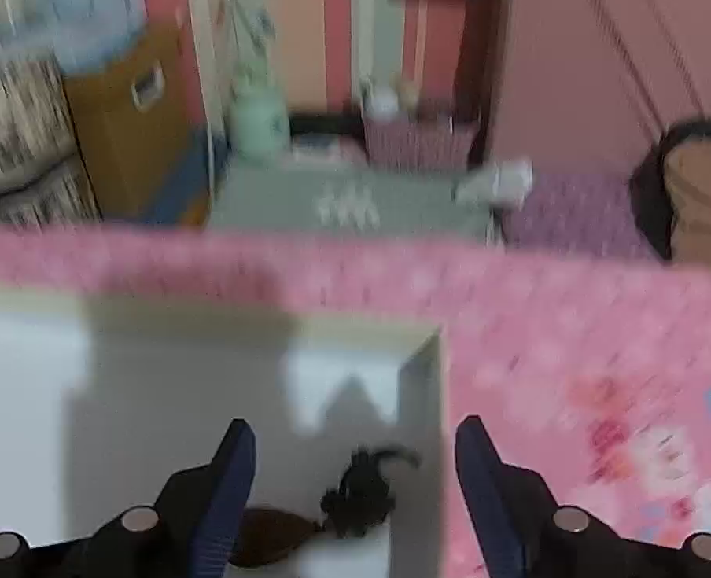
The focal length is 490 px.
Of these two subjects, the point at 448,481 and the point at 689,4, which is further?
the point at 689,4

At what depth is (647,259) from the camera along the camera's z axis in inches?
23.76

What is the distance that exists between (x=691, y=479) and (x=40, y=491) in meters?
0.292

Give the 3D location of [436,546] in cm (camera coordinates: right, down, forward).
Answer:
(2.7, 8.5, 14.4)

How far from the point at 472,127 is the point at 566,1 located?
269 millimetres

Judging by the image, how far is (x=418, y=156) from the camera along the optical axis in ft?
2.564

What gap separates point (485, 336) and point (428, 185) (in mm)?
601

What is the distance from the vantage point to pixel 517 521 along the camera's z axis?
74 mm

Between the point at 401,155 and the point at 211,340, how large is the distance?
25.30 inches

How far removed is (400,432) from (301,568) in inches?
2.77

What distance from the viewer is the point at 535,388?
0.664ft

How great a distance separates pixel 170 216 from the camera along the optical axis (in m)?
0.764

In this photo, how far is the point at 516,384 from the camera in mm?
205

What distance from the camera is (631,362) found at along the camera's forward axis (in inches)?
8.29

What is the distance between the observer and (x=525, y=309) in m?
0.234

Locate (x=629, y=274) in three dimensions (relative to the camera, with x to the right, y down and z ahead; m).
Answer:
(0.164, -0.010, 0.258)

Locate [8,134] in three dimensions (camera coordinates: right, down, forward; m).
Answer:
(-0.416, -0.190, 0.453)

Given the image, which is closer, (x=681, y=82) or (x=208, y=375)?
(x=208, y=375)

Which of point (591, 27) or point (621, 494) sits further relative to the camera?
point (591, 27)

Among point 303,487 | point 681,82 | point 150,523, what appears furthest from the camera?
point 681,82

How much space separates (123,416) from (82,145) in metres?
0.568

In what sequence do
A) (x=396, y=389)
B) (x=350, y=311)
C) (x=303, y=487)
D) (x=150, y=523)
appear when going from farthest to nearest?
(x=350, y=311), (x=396, y=389), (x=303, y=487), (x=150, y=523)

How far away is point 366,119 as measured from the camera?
0.776 m
